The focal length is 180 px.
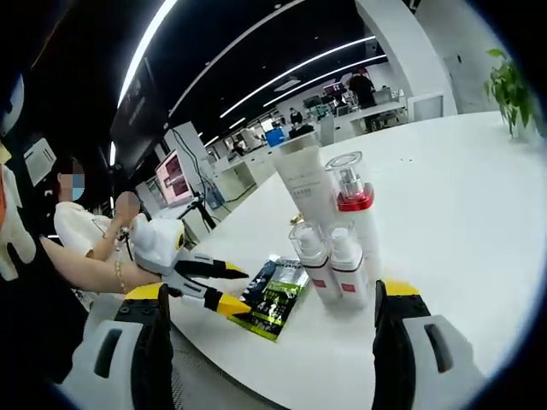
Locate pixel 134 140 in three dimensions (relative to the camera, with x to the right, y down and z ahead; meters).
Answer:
(-0.641, -0.305, 0.627)

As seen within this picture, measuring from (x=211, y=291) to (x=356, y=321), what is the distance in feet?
0.633

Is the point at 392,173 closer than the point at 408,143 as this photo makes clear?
Yes

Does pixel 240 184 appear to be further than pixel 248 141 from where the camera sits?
No

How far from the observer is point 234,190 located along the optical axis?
3937 mm

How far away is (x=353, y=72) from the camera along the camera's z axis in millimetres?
3791

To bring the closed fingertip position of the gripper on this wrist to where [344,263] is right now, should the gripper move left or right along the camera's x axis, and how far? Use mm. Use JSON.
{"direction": "right", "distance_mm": 55}

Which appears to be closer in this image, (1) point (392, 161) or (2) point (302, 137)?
(1) point (392, 161)

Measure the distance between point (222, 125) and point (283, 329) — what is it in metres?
5.614

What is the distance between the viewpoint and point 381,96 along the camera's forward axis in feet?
8.627

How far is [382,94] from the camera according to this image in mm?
2601

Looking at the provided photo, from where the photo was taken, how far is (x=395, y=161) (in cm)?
45.6

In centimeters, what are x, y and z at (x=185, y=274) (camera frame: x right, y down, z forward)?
(-13.6, 10.9, 24.7)

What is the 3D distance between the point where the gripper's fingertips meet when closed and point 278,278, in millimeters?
186

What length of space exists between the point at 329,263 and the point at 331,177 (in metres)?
0.090

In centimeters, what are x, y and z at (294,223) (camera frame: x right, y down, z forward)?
(5.8, 4.5, 45.0)

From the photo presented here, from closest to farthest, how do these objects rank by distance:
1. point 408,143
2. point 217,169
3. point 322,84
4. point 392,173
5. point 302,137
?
point 392,173
point 408,143
point 302,137
point 217,169
point 322,84

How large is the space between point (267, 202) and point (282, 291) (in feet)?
1.472

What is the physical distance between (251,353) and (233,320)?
2.99 inches

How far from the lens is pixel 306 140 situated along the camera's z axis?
9.237 ft

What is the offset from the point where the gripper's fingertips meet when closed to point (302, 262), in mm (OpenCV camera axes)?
(23, 6, 59)

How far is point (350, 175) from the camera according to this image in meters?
0.159

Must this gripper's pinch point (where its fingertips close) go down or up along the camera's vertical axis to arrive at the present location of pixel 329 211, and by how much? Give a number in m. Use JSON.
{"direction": "up", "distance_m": 0.049}

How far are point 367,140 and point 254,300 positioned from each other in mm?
881

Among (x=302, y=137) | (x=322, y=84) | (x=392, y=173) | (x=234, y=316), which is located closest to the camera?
(x=234, y=316)

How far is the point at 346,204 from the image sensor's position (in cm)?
16.9

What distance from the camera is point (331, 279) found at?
0.182 meters
